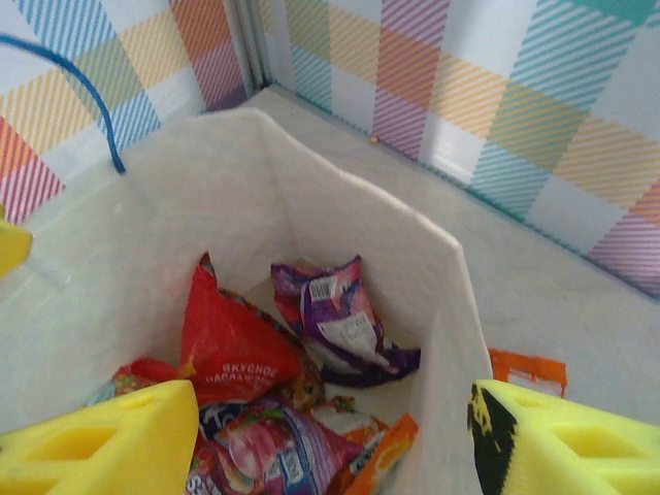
how far away is pixel (505, 135) from the camera in this shot
[cm] Tell me briefly.

From the viewpoint of this photo, pixel (505, 135) is 48.5 centimeters away.

how far away is pixel (194, 348) from the camera in this shot
[cm] Tell me briefly.

From the viewpoint of this photo, pixel (194, 348) is 31.6 centimeters away.

how far away is pixel (302, 351) from the camera in this shot
[cm] Tell me briefly.

From the viewpoint of this photo, pixel (302, 351) is 42.1 centimeters away.

